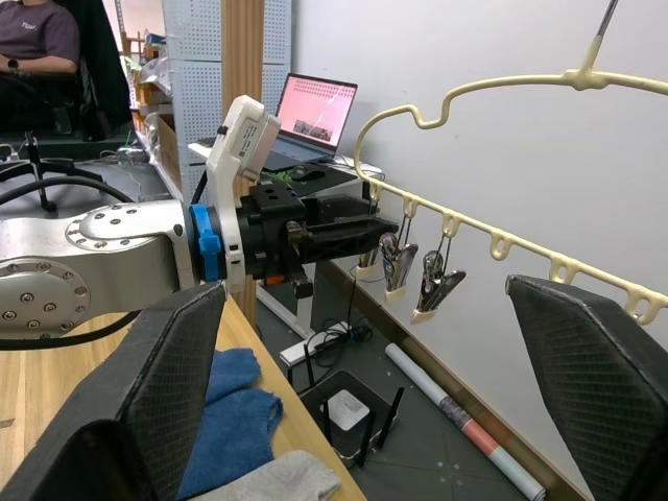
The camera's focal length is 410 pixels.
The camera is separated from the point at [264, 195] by 26 centimetres.
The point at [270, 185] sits 27 centimetres from the camera.
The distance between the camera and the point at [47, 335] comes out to 21 centimetres.
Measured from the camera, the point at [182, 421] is 8 centimetres away.
